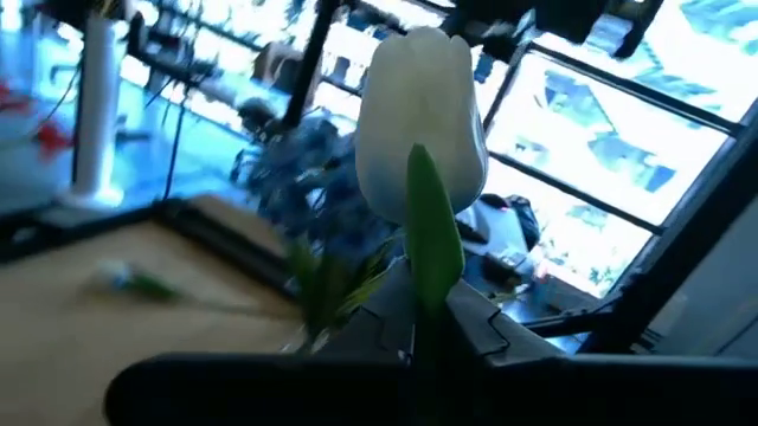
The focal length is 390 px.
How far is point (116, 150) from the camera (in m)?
2.789
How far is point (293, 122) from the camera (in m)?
1.049
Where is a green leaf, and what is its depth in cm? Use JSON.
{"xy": [435, 249], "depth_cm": 8.9}
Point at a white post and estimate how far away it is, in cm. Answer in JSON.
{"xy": [92, 193], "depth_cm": 215.0}
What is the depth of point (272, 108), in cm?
206.7
